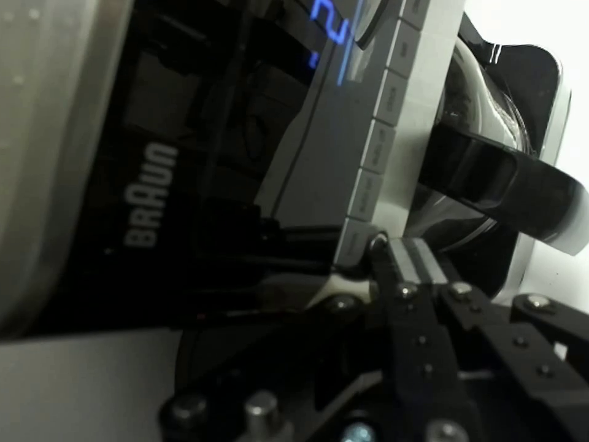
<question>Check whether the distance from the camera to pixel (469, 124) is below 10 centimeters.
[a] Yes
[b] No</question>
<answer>b</answer>
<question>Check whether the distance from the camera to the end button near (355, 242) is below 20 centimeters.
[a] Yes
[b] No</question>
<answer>a</answer>
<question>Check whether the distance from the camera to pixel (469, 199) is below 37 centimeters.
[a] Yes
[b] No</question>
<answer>a</answer>
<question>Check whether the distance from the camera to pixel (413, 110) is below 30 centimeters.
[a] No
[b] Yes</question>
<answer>b</answer>
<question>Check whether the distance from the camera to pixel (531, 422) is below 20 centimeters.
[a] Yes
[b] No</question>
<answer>a</answer>
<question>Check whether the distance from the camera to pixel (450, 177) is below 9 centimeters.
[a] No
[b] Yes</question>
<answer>a</answer>
